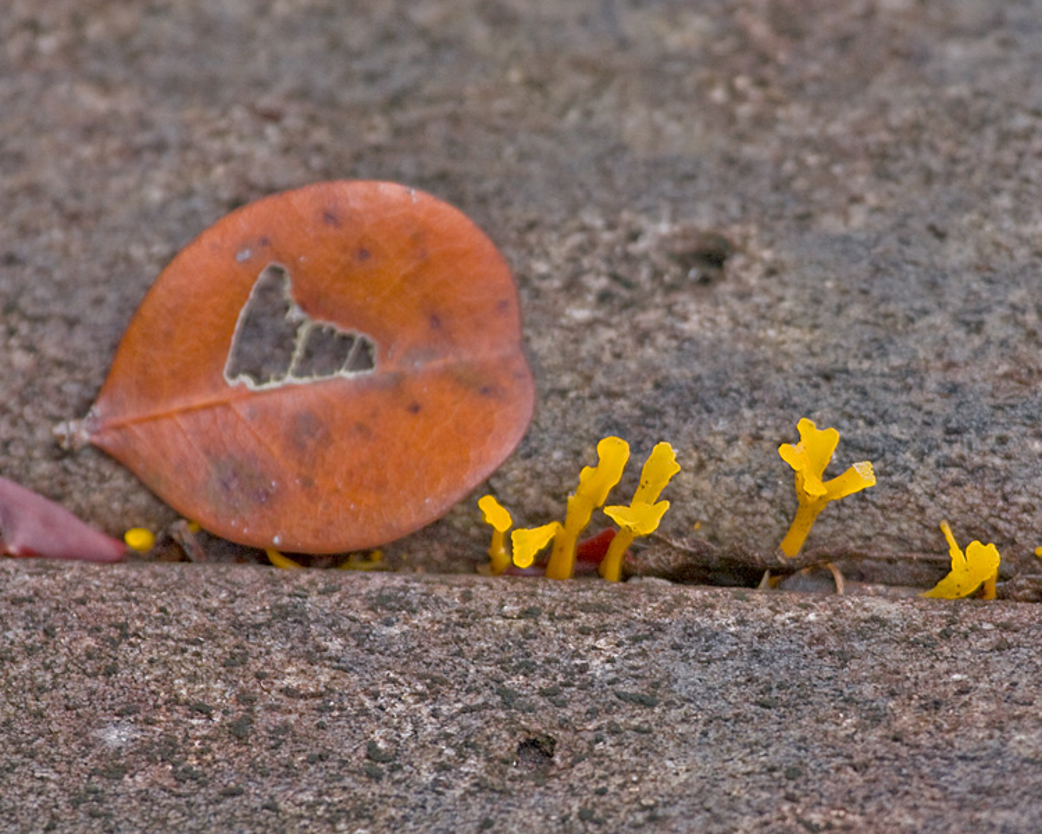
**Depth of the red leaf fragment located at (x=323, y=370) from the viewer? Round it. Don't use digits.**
thirteen centimetres

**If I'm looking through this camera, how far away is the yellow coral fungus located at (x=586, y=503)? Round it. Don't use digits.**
twelve centimetres

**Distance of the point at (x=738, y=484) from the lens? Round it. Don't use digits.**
thirteen centimetres

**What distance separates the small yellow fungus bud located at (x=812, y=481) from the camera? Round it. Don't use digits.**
eleven centimetres

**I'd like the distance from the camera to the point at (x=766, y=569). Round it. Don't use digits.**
twelve centimetres

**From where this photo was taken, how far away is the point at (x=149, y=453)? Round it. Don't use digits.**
thirteen centimetres

